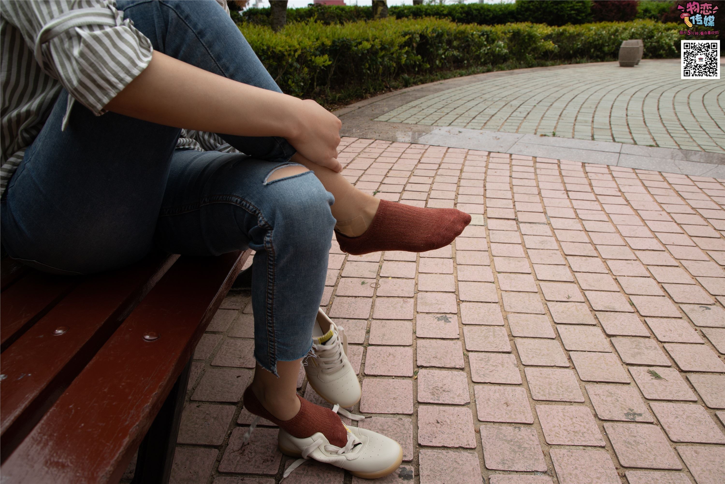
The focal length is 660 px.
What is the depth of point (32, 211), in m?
0.839
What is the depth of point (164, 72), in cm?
77.5
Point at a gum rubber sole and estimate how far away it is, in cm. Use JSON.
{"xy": [354, 473], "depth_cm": 104.7}
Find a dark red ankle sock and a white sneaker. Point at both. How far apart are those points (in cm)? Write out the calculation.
Dark red ankle sock: at (406, 229), depth ≈ 109.8 cm
White sneaker: at (349, 456), depth ≈ 102.9 cm
Offset across the image ≈ 36.8 cm
Depth offset = 109.8 − 102.9 = 6.9 cm
Distance = √(offset across the image² + depth offset²) = √(36.8² + 6.9²) = 37.4 cm
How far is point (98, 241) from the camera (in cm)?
87.0
